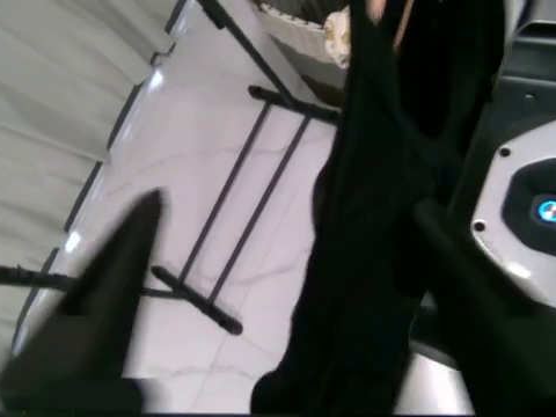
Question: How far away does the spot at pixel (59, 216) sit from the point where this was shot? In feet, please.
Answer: Maybe 5.0 ft.

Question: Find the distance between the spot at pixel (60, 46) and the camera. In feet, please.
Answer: The depth is 4.4 ft.

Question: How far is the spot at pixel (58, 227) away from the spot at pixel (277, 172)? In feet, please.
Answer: 3.2 ft or so.

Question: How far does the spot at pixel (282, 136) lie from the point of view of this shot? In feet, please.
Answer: The spot at pixel (282, 136) sits about 4.1 ft away.

